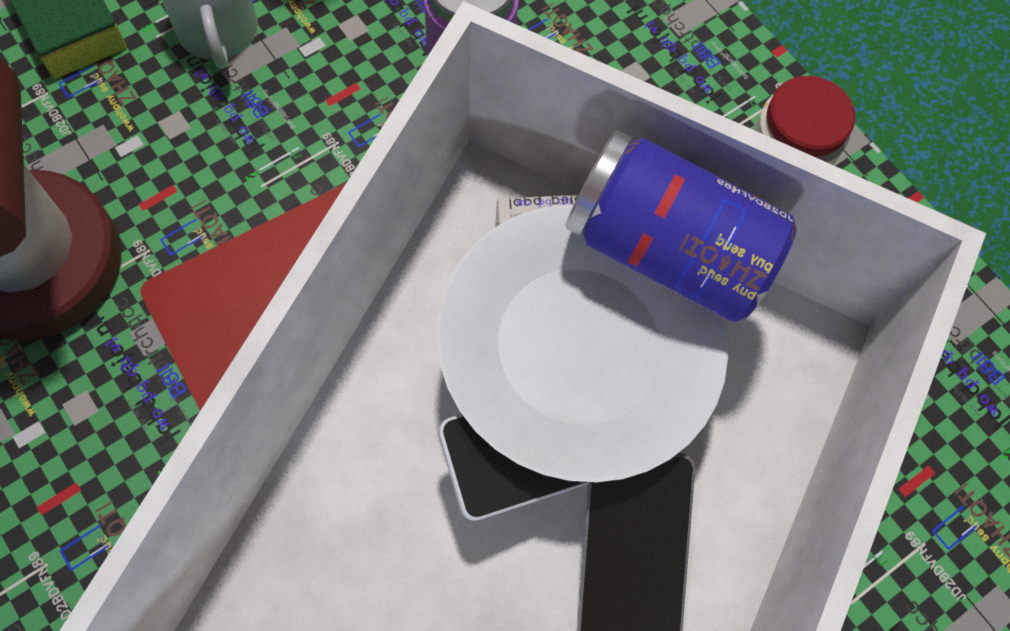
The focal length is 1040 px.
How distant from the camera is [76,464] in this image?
79.4cm

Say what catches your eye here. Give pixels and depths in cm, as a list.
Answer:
- plate (575, 353): 76.4 cm

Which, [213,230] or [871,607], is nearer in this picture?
[871,607]

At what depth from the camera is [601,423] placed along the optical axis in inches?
29.39

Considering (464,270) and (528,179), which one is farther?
(528,179)

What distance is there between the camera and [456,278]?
0.756 m

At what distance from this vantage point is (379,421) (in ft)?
2.661

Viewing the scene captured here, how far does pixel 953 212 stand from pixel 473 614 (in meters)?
1.167

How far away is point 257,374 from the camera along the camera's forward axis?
2.180 ft

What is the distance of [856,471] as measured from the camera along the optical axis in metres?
0.686

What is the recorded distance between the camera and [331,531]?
779 millimetres

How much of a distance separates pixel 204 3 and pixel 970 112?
1.289 m

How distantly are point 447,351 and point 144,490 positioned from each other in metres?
0.262

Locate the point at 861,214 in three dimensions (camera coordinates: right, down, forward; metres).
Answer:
(0.250, -0.071, 0.729)

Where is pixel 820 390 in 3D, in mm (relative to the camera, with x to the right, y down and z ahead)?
(254, 61, 835)

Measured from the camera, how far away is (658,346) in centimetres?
77.2

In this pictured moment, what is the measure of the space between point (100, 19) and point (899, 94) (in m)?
1.264
